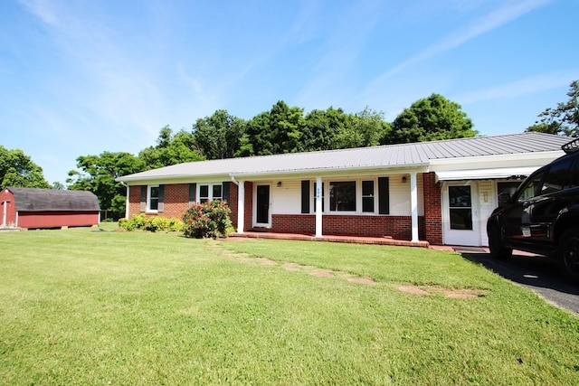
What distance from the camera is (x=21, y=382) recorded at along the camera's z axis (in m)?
2.05

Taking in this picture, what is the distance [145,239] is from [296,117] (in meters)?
27.2

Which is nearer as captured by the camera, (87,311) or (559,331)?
(559,331)

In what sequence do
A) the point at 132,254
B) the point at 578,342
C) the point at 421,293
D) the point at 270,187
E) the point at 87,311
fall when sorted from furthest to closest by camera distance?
the point at 270,187
the point at 132,254
the point at 421,293
the point at 87,311
the point at 578,342

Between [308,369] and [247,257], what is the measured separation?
5.21m

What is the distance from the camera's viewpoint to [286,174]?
1159cm

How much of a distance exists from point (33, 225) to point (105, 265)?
20.6 metres

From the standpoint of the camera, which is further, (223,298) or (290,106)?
(290,106)

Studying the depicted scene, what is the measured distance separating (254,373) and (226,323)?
985 millimetres

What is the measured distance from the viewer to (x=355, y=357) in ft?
7.70

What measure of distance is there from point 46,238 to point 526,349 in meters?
15.9

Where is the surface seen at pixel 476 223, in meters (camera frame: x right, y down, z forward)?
(6.43, 1.06, 9.31)

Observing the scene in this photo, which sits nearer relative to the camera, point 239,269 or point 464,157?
point 239,269

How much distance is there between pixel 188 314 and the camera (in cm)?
329

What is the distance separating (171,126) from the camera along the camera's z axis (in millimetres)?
43406

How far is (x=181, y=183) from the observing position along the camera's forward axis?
601 inches

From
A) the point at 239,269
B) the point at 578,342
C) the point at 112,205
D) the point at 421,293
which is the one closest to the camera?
the point at 578,342

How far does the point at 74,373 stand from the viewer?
2.17 m

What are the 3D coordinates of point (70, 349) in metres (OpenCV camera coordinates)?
(-2.05, 1.46, 2.53)

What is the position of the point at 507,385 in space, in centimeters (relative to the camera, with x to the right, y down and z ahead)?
(160, 142, 199)

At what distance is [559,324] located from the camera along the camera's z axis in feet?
9.66

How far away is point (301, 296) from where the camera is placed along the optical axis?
3928 millimetres

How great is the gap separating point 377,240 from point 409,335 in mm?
7285
